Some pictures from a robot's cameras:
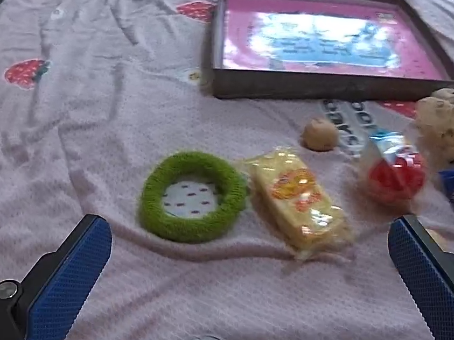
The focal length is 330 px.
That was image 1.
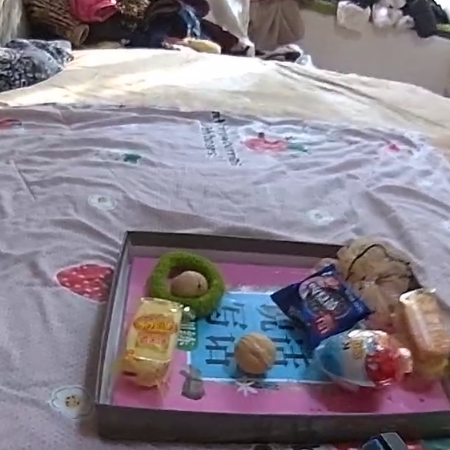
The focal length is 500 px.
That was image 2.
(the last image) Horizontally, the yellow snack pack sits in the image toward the left.
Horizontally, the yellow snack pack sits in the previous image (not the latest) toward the right.
